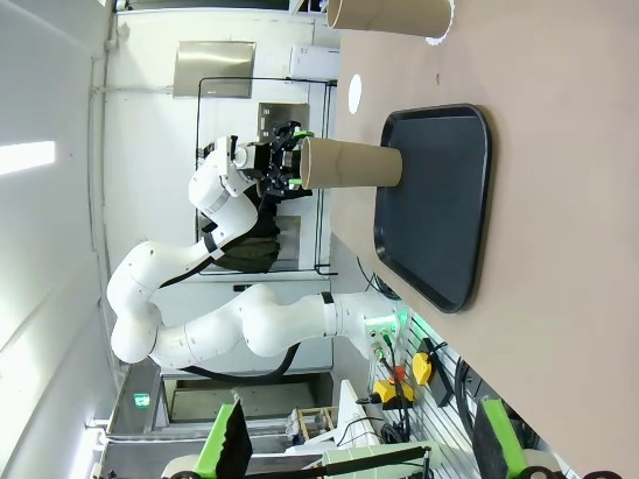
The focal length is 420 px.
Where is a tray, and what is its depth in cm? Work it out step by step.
Location: (429, 218)
Opposite edges: (422, 294), (440, 106)
Size in the image = sqrt((440 - 422)**2 + (294 - 106)**2) = 189 px
Real size ~ 26.6 cm
Depth = focal length * real size / size in the image = 420 * 26.6 / 189 = 59.1 cm
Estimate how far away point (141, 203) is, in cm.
395.4
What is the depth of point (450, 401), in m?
0.833
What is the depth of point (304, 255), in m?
4.530
